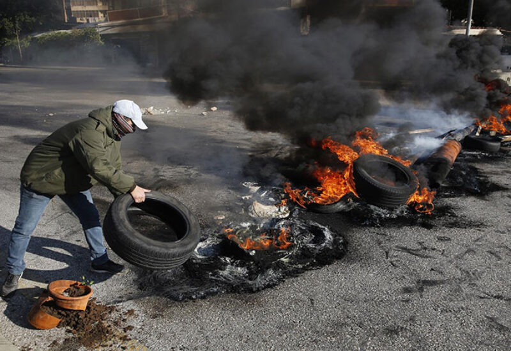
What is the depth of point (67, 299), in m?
3.238
